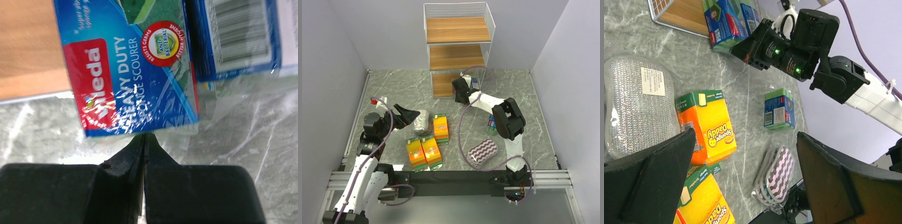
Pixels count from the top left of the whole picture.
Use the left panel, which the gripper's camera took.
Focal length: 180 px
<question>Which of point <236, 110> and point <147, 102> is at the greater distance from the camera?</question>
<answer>point <236, 110></answer>
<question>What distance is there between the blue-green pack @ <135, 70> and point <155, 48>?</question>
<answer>1.7 cm</answer>
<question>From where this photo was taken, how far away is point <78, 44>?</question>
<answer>10.4 cm</answer>
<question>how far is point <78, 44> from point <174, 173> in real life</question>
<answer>9.8 cm</answer>
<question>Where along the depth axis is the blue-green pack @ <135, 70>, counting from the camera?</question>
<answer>10.5 cm</answer>
